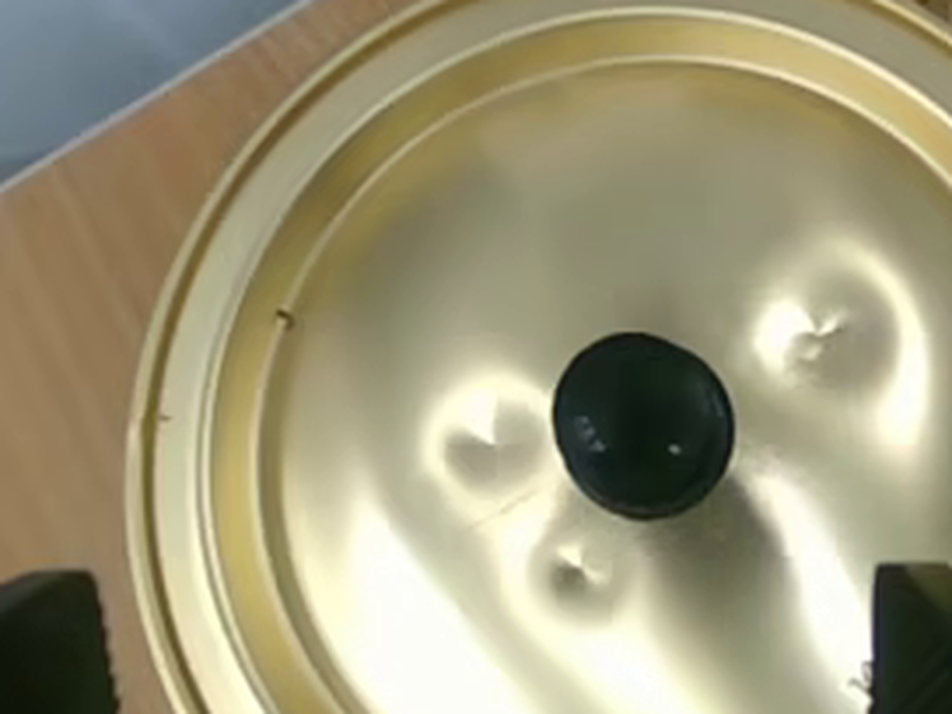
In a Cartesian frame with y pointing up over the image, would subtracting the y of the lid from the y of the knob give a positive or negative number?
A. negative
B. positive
B
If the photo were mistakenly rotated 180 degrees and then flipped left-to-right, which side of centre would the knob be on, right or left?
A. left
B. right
B
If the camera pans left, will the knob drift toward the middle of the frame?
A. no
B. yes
A
